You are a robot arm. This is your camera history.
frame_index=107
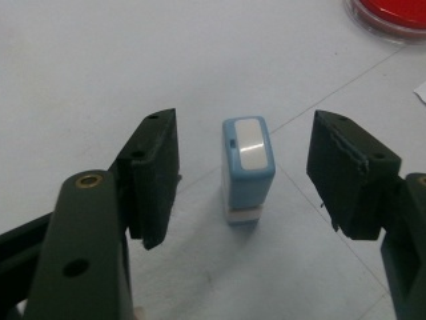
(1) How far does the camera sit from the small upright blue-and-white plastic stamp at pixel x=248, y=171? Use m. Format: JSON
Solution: {"value_m": 0.087}
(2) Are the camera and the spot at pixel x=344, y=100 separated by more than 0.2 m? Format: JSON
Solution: {"value": false}
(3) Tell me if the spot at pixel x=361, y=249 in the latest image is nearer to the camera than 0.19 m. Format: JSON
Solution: {"value": true}
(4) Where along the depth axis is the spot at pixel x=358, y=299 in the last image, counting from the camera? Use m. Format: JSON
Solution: {"value_m": 0.120}
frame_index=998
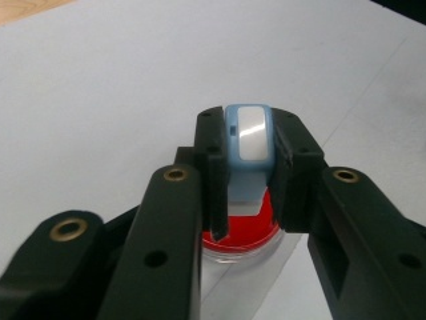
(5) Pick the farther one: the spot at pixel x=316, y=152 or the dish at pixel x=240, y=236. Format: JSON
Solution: {"value": "dish at pixel x=240, y=236"}
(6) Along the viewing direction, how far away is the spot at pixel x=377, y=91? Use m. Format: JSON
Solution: {"value_m": 0.286}
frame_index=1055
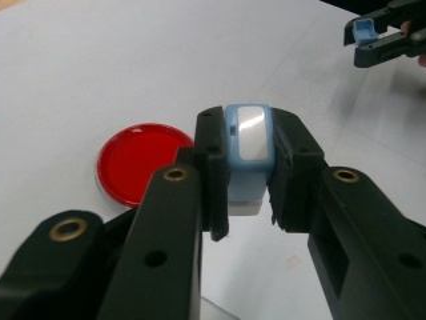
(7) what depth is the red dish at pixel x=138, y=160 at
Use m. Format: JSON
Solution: {"value_m": 0.219}
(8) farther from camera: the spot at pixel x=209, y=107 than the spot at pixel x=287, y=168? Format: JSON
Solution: {"value": true}
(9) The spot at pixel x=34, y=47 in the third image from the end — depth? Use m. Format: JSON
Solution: {"value_m": 0.193}
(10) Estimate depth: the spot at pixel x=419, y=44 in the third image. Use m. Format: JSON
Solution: {"value_m": 0.231}
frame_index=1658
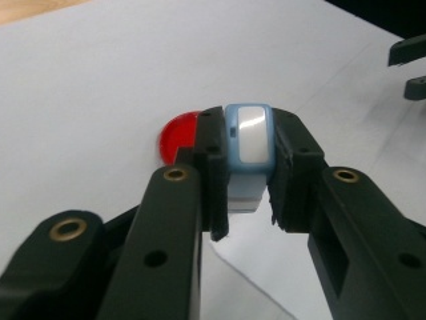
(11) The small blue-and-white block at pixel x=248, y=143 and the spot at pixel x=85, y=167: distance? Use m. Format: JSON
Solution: {"value_m": 0.168}
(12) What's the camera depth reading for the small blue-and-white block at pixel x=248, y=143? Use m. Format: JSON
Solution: {"value_m": 0.099}
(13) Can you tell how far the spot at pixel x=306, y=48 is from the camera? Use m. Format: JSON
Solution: {"value_m": 0.379}
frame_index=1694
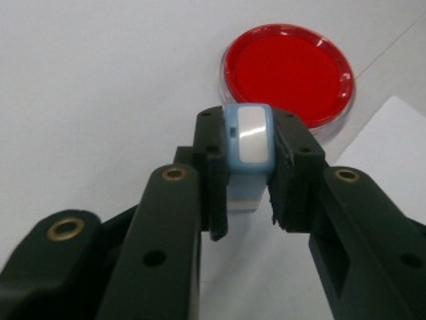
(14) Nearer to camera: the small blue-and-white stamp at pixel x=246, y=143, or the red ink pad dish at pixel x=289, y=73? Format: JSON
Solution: {"value": "small blue-and-white stamp"}
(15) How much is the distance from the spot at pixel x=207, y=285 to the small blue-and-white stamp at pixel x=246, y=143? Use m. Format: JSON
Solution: {"value_m": 0.068}
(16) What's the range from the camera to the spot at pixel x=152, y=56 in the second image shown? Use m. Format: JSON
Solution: {"value_m": 0.272}
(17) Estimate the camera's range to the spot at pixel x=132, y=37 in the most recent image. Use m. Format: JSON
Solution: {"value_m": 0.187}
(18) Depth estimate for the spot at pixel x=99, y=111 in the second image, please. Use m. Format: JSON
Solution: {"value_m": 0.226}
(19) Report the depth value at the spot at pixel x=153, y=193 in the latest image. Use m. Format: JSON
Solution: {"value_m": 0.071}
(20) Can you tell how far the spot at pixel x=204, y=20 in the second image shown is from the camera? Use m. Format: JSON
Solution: {"value_m": 0.319}
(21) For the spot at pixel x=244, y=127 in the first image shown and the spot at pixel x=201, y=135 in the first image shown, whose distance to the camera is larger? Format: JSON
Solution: {"value": "spot at pixel x=201, y=135 in the first image shown"}
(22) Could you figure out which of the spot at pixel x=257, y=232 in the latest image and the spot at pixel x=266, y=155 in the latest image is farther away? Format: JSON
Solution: {"value": "spot at pixel x=257, y=232 in the latest image"}
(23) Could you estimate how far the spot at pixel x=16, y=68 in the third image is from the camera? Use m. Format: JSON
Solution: {"value_m": 0.279}
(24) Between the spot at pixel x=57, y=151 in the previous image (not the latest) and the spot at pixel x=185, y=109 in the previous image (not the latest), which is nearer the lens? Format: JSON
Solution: {"value": "spot at pixel x=57, y=151 in the previous image (not the latest)"}
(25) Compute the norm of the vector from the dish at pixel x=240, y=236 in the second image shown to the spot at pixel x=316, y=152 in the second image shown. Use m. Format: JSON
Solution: {"value_m": 0.097}
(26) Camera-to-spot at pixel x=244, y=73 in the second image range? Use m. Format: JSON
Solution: {"value_m": 0.275}
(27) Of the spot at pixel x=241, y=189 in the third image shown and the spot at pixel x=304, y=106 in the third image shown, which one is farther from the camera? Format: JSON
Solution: {"value": "spot at pixel x=304, y=106 in the third image shown"}
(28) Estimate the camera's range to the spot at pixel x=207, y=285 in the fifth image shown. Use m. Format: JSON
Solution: {"value_m": 0.126}
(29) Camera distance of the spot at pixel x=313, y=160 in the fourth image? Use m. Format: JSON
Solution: {"value_m": 0.083}
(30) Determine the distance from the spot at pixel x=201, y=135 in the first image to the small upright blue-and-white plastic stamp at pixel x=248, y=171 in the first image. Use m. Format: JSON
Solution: {"value_m": 0.075}
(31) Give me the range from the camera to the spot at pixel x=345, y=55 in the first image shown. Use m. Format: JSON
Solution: {"value_m": 0.180}
